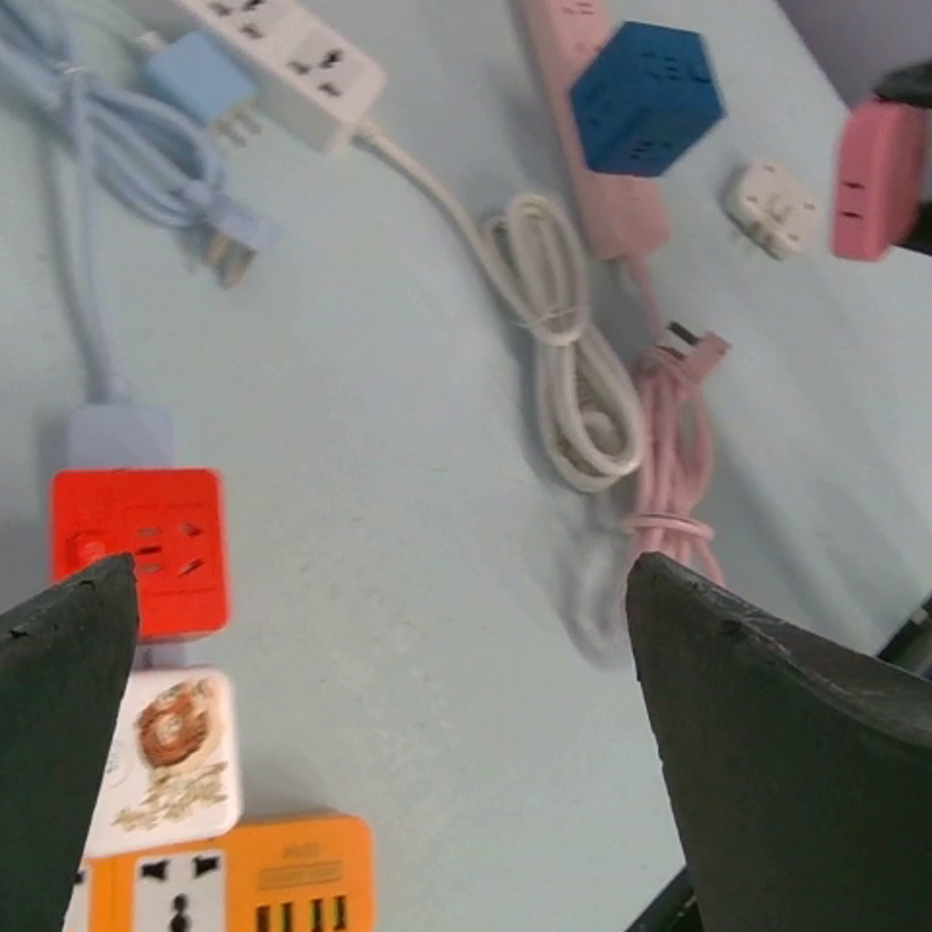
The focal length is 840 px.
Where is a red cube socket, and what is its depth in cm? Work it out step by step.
Location: (146, 513)
Edges: (53, 555), (224, 555)
Size in the image = 224 - 53 = 171 px
Actual size: about 5.7 cm
Depth = focal length * actual size / size in the image = 840 * 5.7 / 171 = 28.0 cm
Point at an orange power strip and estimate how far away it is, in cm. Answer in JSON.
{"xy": [278, 878], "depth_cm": 33.0}
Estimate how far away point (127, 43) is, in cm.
43.9
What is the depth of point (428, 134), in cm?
50.0
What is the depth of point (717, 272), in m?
0.559
